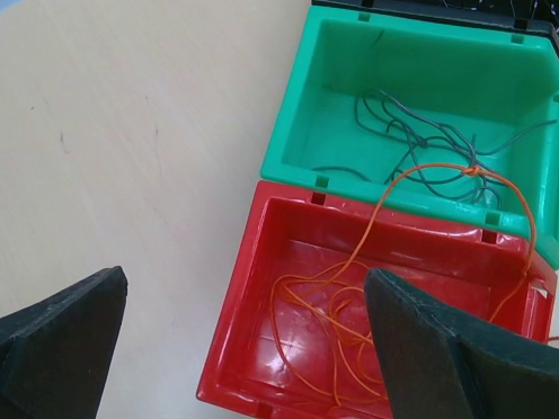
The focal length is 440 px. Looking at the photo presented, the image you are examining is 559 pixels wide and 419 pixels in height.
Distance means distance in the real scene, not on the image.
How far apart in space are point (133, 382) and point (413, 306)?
0.240m

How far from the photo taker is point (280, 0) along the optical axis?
0.379m

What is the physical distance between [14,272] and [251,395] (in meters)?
0.216

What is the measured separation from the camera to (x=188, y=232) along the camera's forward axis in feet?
1.040

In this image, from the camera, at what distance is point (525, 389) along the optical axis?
0.203ft

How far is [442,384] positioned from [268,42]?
0.328 metres

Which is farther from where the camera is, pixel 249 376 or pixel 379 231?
pixel 249 376

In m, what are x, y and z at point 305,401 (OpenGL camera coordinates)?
(0.015, -0.113, -0.256)

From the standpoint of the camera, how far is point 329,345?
11.16 inches

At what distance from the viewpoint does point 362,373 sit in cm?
27.6

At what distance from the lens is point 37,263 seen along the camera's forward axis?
318 millimetres

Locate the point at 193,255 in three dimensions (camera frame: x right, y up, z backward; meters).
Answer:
(-0.062, -0.033, -0.311)

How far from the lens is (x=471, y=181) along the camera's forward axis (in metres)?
0.313

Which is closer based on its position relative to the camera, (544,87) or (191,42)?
(544,87)

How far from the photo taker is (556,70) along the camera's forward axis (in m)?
0.271

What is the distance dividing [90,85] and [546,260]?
35.4 cm

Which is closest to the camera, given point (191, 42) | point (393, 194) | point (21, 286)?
point (393, 194)

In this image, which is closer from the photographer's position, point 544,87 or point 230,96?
point 544,87

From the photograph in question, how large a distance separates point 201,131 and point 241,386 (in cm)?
19.5

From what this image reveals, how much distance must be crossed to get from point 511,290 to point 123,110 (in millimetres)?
308

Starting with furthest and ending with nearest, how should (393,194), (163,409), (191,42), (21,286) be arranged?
(191,42) > (21,286) > (163,409) > (393,194)

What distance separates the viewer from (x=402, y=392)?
114mm

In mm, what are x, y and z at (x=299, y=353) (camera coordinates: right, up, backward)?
(13, -93, -284)
